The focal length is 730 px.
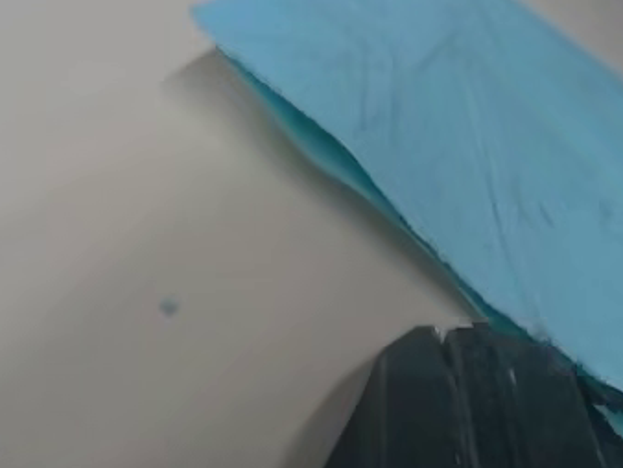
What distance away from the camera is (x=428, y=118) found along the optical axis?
0.115 m

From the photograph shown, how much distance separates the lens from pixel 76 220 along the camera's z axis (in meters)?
0.104

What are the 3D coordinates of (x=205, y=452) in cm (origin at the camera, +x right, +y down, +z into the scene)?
(-1.3, 2.6, 8.7)

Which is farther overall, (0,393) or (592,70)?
(592,70)

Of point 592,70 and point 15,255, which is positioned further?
point 592,70

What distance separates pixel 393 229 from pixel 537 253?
22 mm

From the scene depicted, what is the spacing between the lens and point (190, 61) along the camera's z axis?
0.401ft

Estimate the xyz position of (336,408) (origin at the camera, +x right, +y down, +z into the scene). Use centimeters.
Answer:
(0.3, 2.2, 9.2)

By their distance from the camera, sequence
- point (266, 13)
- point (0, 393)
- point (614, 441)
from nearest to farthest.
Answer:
point (614, 441)
point (0, 393)
point (266, 13)

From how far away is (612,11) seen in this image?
154mm

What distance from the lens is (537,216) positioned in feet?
0.347

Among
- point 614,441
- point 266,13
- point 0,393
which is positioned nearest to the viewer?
point 614,441

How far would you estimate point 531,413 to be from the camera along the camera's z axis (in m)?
0.067

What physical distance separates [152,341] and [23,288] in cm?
1.8

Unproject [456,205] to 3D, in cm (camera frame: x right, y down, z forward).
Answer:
(2.2, -0.4, 10.7)

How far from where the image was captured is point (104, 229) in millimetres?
104

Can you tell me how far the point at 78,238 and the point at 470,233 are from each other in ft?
0.179

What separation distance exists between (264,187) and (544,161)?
0.045m

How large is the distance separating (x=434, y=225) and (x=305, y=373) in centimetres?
2.9

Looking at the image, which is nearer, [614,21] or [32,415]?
[32,415]

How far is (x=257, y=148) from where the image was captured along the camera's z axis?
0.114 m

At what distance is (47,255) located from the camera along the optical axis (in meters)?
0.101
